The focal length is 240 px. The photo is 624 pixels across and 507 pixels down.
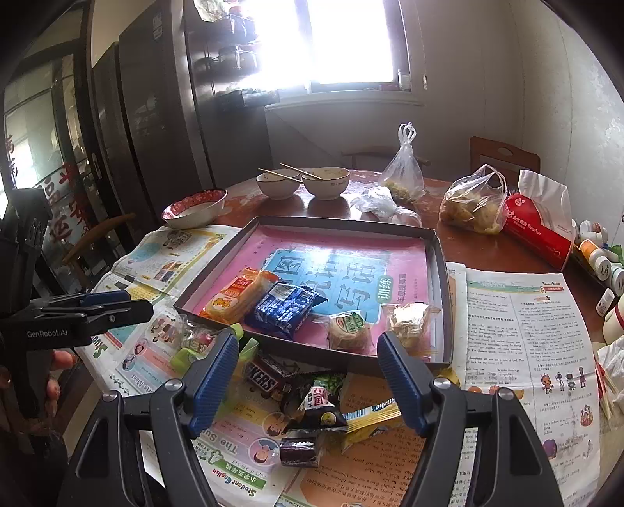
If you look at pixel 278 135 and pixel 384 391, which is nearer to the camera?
pixel 384 391

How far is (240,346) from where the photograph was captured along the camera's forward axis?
223mm

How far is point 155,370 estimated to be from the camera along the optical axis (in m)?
0.227

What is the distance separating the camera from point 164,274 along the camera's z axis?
0.373 meters

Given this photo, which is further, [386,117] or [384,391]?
[386,117]

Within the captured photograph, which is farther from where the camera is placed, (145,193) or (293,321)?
(145,193)

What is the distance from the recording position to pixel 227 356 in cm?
10.0

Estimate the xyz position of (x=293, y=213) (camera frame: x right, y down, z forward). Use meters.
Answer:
(-0.034, -0.130, 0.507)

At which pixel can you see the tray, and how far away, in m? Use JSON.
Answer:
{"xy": [438, 273], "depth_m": 0.272}

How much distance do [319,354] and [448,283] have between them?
0.161 m

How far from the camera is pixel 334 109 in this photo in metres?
1.100

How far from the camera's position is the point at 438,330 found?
217 millimetres

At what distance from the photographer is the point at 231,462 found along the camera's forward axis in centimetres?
15.0

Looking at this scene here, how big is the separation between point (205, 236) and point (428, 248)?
41.9 centimetres

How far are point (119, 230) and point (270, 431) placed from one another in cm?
180.8

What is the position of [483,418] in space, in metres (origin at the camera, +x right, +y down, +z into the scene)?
(0.062, 0.052, 0.057)

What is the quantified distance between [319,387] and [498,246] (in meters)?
0.406

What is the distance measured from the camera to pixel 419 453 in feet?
0.462
